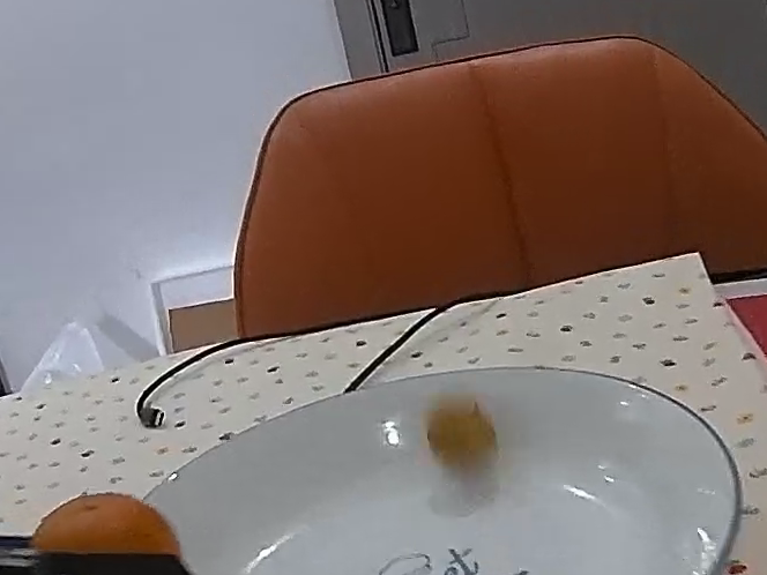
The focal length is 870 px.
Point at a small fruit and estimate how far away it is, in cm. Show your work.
Location: (461, 435)
Edge pixels: (458, 396), (464, 476)
Apparent size = sqrt((464 - 458)^2 + (476 - 396)^2) = 80 px
True size ≈ 3.2 cm
Depth = focal length * true size / apparent size = 870 * 3.2 / 80 = 34.8 cm
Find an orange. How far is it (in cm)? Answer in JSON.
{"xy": [103, 525], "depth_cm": 19.8}
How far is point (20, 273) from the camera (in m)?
1.824
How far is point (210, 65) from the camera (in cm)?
163.1
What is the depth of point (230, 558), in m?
0.304
